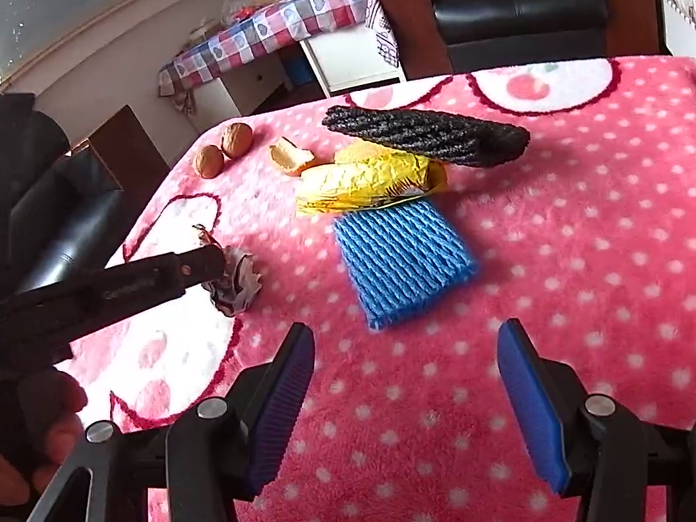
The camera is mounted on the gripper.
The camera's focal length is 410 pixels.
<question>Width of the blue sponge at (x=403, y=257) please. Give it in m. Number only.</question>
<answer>0.058</answer>
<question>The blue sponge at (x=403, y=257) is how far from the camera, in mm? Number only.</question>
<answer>200</answer>
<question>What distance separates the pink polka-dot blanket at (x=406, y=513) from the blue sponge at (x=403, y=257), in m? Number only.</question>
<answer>0.119</answer>
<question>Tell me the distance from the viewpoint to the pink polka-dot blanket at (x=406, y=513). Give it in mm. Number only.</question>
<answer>117</answer>
